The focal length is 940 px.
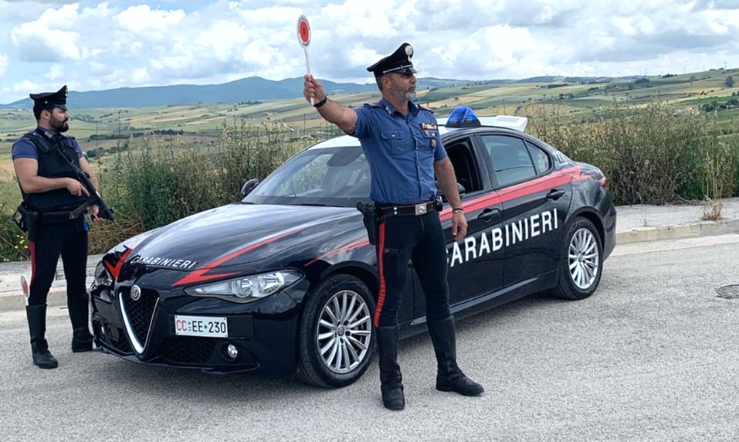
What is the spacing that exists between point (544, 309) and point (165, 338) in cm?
348

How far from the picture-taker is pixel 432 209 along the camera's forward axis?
5.56 m

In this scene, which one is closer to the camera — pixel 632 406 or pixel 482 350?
pixel 632 406

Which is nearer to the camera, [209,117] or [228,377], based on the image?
[228,377]

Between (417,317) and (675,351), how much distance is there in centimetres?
177

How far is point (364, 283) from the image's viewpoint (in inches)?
237

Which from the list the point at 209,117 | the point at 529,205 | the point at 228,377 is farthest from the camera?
the point at 209,117

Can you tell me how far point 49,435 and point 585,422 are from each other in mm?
2920

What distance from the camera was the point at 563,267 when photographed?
310 inches

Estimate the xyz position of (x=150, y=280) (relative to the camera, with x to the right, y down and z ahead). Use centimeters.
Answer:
(-132, 36, 572)

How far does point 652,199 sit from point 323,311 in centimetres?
1025

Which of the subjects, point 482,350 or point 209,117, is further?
point 209,117

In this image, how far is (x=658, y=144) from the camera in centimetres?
1483

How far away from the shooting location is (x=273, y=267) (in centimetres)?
562

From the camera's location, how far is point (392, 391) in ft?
18.0

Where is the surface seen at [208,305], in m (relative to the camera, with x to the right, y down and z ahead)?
(-0.94, 0.49, 5.52)

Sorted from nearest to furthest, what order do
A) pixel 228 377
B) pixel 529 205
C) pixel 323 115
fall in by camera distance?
pixel 323 115 < pixel 228 377 < pixel 529 205

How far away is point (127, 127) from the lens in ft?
47.7

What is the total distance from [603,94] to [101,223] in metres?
10.5

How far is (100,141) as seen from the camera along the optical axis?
41.9 feet

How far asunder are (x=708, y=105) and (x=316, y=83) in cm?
1294

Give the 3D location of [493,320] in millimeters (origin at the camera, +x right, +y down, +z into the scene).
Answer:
(999, 797, 7591)

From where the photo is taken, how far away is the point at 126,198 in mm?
12547
